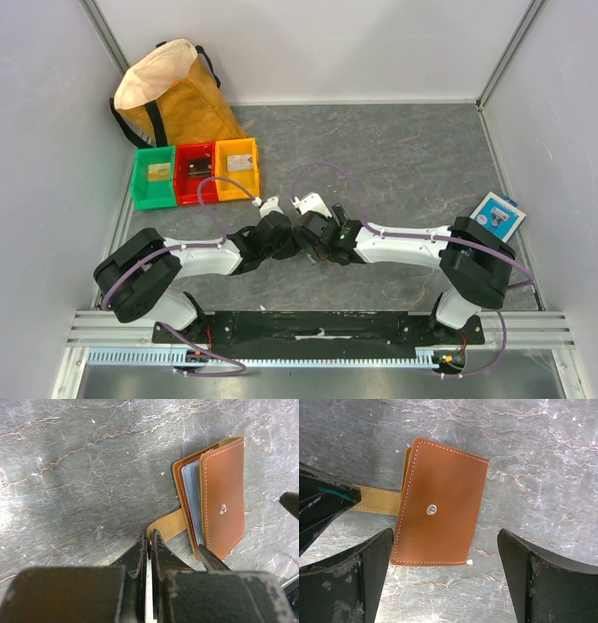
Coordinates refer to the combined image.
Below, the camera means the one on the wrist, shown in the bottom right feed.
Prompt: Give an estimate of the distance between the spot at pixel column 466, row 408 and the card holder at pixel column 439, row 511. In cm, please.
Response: about 9.7 centimeters

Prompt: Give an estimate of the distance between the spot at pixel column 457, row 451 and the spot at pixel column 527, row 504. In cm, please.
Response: about 10.9 centimeters

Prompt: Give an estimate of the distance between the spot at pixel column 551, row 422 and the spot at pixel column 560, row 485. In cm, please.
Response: about 7.1 centimeters

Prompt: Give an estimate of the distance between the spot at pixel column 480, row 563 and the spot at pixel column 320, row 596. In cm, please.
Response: about 16.9 centimeters

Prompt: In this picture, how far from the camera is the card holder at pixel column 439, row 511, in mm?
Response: about 155 millimeters

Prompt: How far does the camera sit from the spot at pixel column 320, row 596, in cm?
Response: about 6.3 centimeters

